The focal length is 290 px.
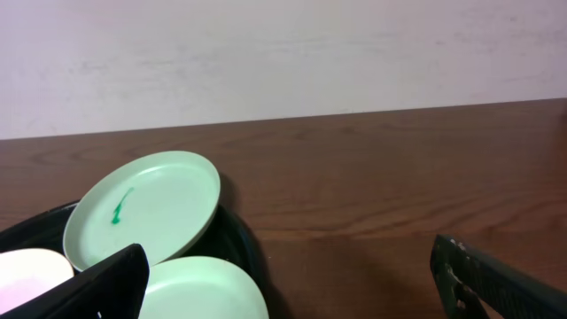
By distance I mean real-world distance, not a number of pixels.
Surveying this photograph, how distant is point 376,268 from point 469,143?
307mm

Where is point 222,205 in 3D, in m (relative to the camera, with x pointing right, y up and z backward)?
(-0.078, -0.063, -0.386)

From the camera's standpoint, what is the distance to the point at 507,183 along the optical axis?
0.367 meters

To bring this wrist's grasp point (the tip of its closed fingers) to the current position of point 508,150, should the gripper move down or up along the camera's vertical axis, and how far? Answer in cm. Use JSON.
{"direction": "up", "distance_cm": 4.7}

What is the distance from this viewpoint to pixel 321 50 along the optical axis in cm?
54.1

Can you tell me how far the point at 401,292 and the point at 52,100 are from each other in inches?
29.07

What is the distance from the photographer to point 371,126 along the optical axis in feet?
1.793

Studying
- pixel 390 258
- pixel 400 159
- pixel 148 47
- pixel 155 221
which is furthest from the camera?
pixel 148 47

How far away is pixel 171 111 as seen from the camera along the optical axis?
0.614 meters

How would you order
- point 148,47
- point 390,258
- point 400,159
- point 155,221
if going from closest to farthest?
1. point 390,258
2. point 155,221
3. point 400,159
4. point 148,47

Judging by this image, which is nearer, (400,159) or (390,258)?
(390,258)

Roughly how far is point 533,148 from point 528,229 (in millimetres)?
197

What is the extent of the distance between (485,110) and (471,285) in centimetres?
61.2

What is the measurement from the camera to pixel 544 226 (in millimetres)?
304

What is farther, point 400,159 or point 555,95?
point 555,95

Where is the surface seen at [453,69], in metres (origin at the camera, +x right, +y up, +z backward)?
(0.331, 0.171, -0.549)

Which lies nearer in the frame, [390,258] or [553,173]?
[390,258]

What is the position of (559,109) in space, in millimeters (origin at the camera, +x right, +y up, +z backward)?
(518, 91, -530)

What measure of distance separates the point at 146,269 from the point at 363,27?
540 millimetres

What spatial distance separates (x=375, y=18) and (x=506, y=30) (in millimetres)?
237

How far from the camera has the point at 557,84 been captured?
55.5 cm

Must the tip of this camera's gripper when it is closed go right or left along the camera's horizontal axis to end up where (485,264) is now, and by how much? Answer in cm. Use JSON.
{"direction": "right", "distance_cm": 5.1}

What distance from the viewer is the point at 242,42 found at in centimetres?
53.7

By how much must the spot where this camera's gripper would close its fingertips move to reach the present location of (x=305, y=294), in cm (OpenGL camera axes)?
(2.2, -9.0, -16.8)

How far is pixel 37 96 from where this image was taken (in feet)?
1.991

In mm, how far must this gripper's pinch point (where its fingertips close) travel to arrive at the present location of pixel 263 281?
204

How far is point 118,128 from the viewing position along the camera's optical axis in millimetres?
639
